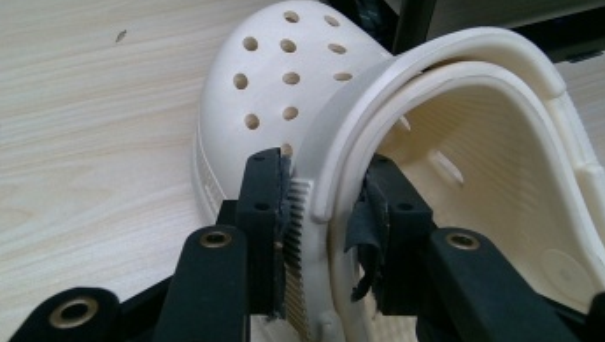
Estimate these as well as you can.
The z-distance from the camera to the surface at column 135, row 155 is 214 millimeters.
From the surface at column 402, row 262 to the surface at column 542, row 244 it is 85 millimeters.
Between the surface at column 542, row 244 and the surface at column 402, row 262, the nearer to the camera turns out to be the surface at column 402, row 262.
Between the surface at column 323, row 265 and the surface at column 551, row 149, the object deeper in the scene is the surface at column 551, row 149.
